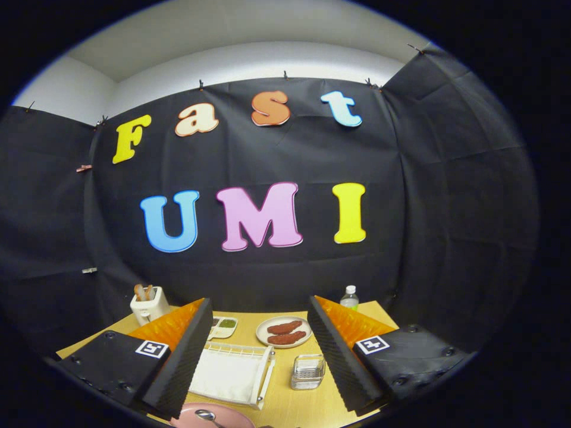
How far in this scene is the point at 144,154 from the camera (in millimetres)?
733

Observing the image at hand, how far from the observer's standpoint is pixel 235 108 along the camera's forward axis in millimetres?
786

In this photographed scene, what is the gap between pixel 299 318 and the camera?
2.020 ft

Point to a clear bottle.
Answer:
(350, 297)

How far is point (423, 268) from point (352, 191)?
0.573m

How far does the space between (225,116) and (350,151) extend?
60.9 centimetres

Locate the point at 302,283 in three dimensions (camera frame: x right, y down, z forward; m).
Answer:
(0.080, 0.341, 0.792)

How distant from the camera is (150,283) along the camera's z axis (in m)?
0.725

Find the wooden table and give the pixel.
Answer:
[285, 404]

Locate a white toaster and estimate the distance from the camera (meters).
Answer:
(150, 306), 0.472 meters

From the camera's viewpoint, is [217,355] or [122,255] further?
[122,255]

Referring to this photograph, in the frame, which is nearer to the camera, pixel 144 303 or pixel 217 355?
pixel 217 355

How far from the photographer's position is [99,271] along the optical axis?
2.079 ft

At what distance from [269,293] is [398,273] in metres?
0.673

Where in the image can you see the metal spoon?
(209, 417)

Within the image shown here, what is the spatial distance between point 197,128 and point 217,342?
3.340 feet

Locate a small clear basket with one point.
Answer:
(307, 371)

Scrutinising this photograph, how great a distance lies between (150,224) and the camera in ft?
2.391

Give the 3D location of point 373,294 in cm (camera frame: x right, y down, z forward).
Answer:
(46.1, 45.4, 83.4)

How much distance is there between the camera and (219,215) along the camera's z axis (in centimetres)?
76.5

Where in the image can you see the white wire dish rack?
(235, 373)

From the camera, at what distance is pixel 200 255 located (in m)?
0.752

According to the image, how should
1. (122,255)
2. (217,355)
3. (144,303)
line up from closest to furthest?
(217,355)
(144,303)
(122,255)
